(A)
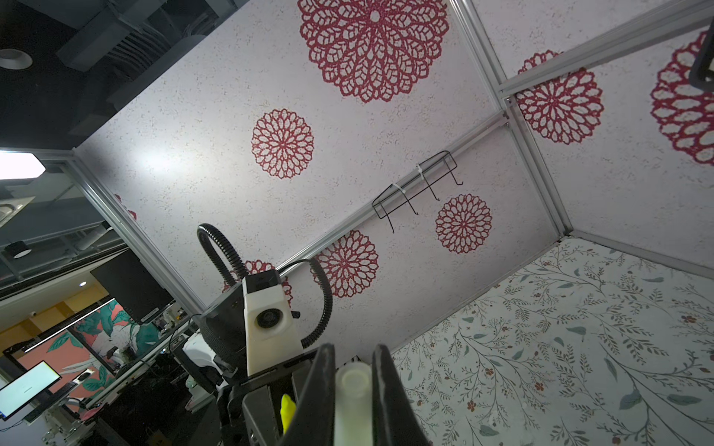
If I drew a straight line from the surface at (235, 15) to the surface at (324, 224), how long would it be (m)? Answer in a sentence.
It comes to 0.542 m.
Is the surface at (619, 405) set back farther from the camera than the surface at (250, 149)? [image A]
No
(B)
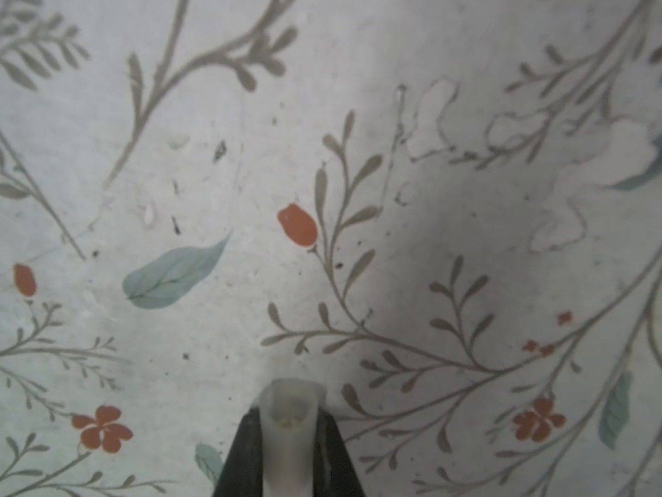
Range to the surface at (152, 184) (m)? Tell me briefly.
About 0.068 m from the camera.
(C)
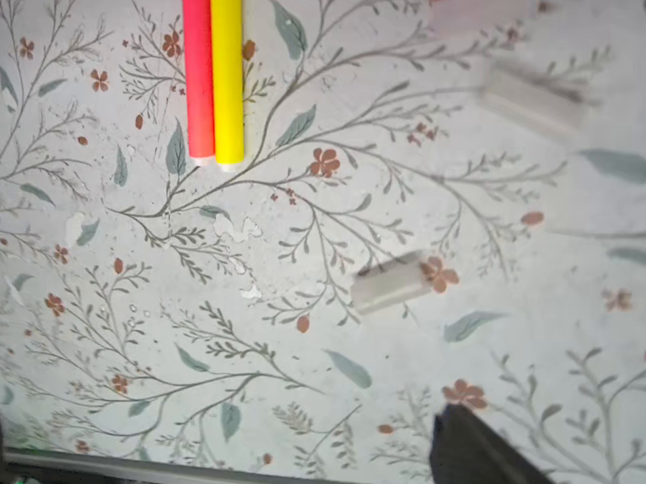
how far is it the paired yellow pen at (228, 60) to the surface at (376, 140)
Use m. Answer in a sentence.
The distance is about 0.081 m.
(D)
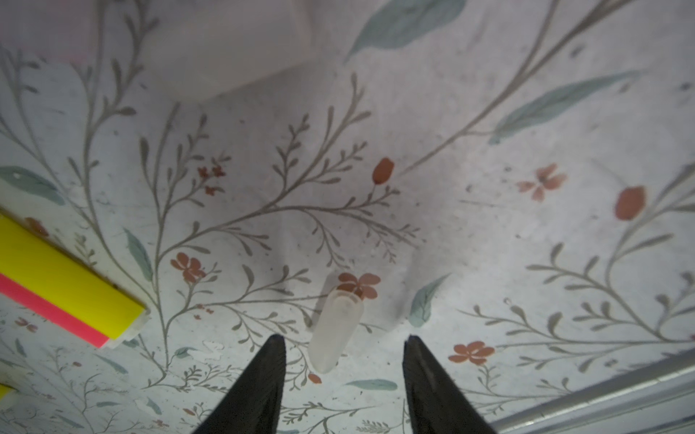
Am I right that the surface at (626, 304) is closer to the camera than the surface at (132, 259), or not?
Yes
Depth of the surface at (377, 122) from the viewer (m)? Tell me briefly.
Roughly 0.066 m from the viewpoint.
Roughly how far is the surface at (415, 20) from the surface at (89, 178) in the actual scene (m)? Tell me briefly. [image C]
Somewhere around 0.216 m.
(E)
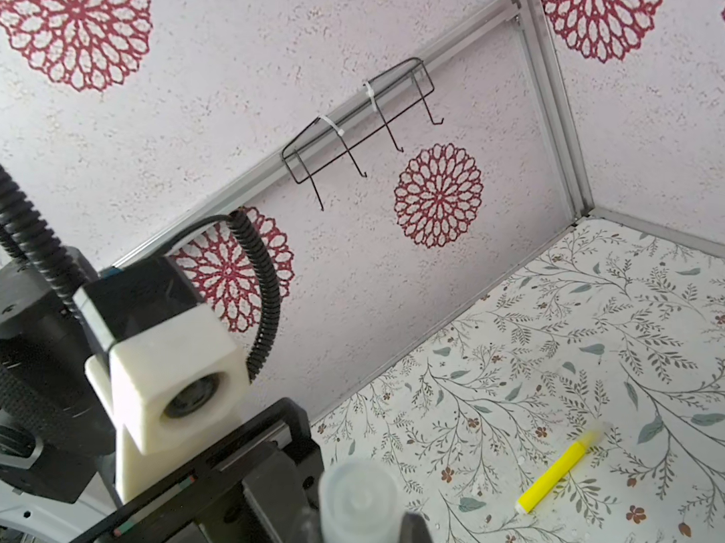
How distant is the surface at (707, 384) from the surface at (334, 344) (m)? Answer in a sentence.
It's about 0.538 m.
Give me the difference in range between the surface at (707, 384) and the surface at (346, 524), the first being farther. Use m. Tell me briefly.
Just about 0.413 m.
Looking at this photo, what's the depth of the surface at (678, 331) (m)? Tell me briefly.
About 0.552 m from the camera.
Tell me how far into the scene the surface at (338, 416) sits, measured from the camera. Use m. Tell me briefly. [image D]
Estimated at 0.164 m.
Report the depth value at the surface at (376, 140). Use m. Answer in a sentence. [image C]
The depth is 0.224 m.
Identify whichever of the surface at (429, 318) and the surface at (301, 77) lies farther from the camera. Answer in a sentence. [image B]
My answer is the surface at (429, 318).
